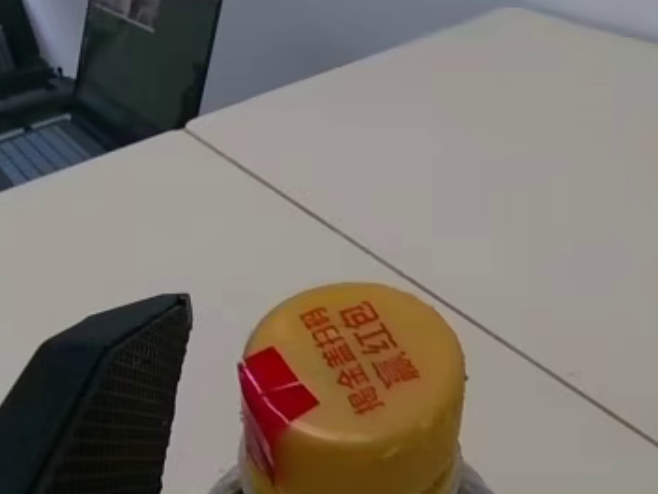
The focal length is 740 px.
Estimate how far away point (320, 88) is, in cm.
65.8
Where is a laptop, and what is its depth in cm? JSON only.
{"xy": [150, 30], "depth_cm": 81.9}
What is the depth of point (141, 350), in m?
0.085
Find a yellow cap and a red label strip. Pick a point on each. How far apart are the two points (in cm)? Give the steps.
Yellow cap: at (354, 367), depth ≈ 9.1 cm
Red label strip: at (279, 397), depth ≈ 8.8 cm
Gap in the image plane ≈ 0.9 cm
Depth gap = 9.1 − 8.8 = 0.3 cm
Distance = √(gap in the image plane² + depth gap²) = √(0.9² + 0.3²) = 0.9 cm
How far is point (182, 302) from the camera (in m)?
0.093
